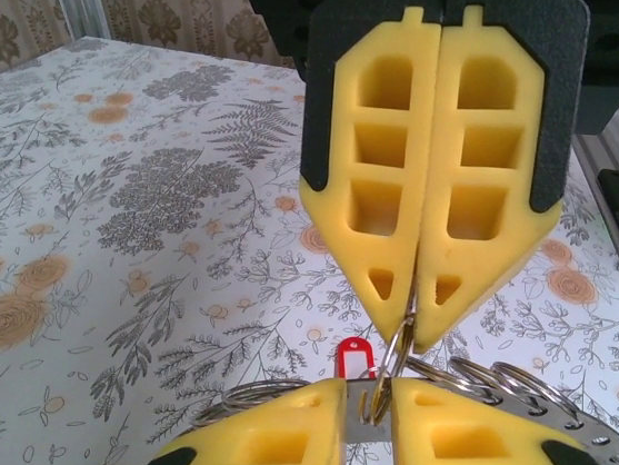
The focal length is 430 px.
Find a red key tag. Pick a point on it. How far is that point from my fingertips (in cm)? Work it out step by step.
Where the fingertips would meet: pixel (367, 397), depth ≈ 9.4 cm
Red key tag: pixel (353, 352), depth ≈ 27.7 cm
Ahead = object depth - fingertip depth = 27.7 - 9.4 = 18.3 cm
Right of the fingertips ≈ -0.5 cm
Down from the fingertips ≈ 3.8 cm
Total distance = sqrt(ahead^2 + right^2 + down^2) = sqrt(18.3^2 + (-0.5)^2 + 3.8^2) = 18.7 cm
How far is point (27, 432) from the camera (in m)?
0.222
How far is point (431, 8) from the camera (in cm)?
8.3
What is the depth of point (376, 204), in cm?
9.1
